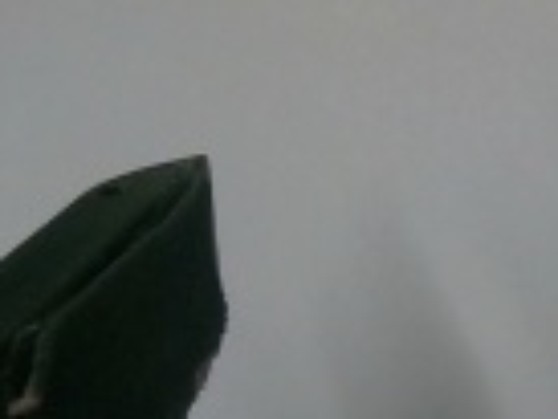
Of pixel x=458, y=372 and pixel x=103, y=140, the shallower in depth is pixel x=458, y=372.
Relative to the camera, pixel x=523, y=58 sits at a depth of 19 cm.
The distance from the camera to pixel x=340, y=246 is 17 cm.
